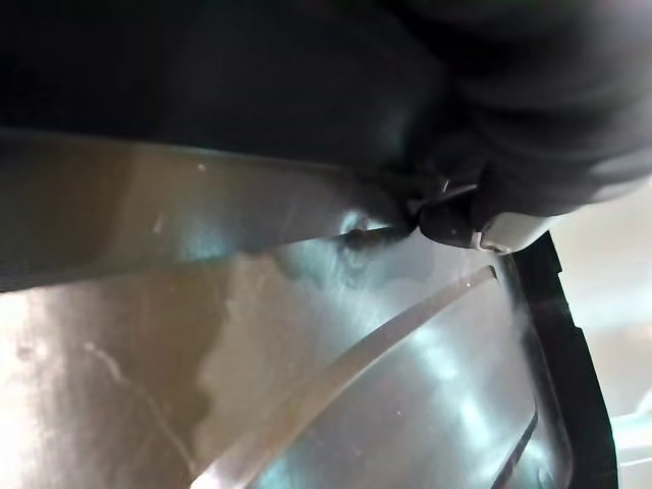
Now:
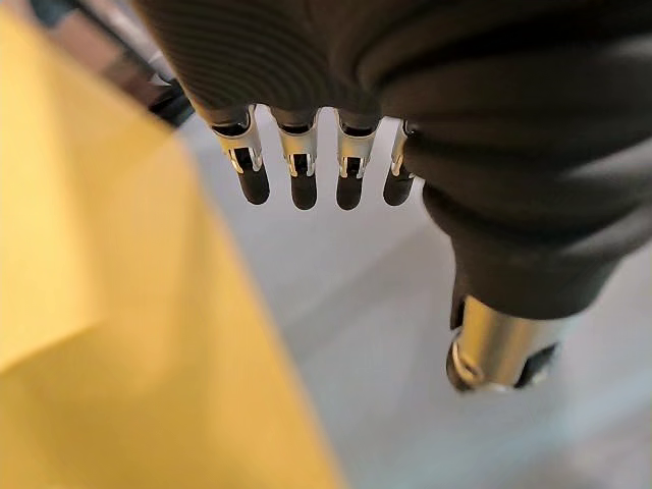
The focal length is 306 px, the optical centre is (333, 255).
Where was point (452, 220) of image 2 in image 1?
on the gripper
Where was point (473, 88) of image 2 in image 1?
on the gripper
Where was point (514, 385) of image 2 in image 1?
on the gripper
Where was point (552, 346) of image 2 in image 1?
on the gripper
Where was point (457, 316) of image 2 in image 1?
on the gripper
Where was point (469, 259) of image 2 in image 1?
on the gripper
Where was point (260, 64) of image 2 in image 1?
on the gripper
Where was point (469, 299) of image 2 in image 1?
on the gripper
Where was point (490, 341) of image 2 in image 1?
on the gripper
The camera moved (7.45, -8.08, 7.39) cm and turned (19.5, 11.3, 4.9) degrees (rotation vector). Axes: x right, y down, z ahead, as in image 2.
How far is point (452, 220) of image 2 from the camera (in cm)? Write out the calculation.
Match in image 1: it moves with the camera, so can't triangulate
Depth ≈ 6.4 cm
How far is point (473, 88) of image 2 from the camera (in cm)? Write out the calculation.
Match in image 1: it moves with the camera, so can't triangulate
Depth ≈ 4.5 cm
